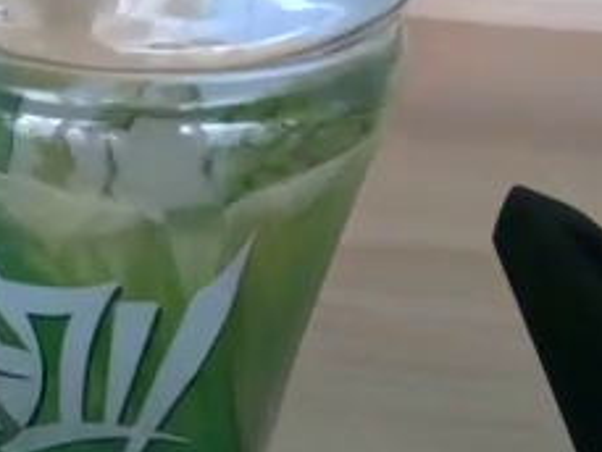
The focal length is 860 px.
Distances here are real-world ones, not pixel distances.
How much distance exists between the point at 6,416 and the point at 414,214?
0.862 ft

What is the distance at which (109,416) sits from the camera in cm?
10.7

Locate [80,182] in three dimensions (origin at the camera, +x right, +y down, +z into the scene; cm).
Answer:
(-2.2, -0.4, 8.3)

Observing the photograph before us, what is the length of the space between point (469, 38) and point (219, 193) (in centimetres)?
43.7

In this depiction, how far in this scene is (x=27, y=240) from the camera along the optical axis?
0.088 meters

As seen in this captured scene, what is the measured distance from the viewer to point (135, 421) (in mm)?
109

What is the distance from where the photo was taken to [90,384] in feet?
0.338

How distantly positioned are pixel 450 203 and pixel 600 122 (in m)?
0.112

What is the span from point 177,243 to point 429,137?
1.081ft

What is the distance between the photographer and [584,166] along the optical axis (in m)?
0.404

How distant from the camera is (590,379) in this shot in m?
0.110

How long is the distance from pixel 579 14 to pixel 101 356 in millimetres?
474

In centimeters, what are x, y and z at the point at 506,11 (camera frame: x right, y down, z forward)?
(11.0, -11.9, 52.0)

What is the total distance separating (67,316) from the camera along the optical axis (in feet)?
0.312

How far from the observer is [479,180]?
38.5 centimetres

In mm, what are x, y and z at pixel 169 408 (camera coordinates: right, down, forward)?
(-17, 23, 109)

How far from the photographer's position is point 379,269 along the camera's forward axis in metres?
0.326

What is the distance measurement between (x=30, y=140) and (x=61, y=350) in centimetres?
3.0
